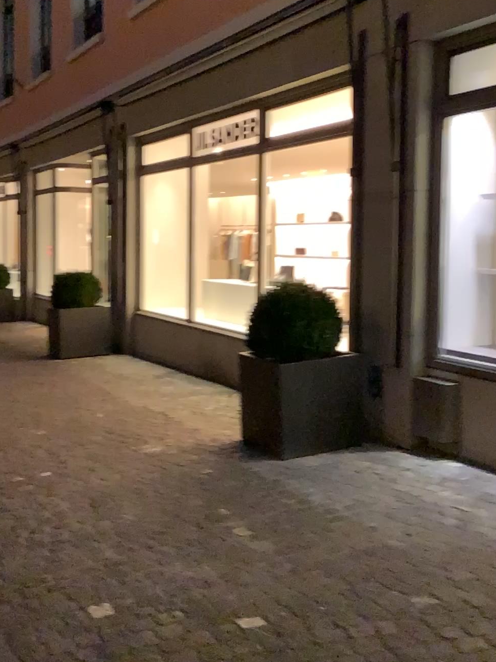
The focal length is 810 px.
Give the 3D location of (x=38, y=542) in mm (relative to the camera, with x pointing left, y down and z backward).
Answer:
(939, 946, -3771)

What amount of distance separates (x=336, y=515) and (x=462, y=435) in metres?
1.17

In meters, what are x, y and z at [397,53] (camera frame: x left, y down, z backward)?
(-0.91, -1.69, -4.80)

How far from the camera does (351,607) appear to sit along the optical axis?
297cm

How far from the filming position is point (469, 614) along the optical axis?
285cm

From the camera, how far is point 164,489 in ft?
14.7

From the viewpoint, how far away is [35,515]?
4.14 meters

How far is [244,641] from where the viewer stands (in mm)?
2754

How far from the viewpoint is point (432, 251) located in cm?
489

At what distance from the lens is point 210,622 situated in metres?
2.90

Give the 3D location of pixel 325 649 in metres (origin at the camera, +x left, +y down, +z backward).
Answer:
(-0.25, 1.02, -2.67)

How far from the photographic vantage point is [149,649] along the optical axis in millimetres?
2742

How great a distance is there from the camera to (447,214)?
4.81 metres
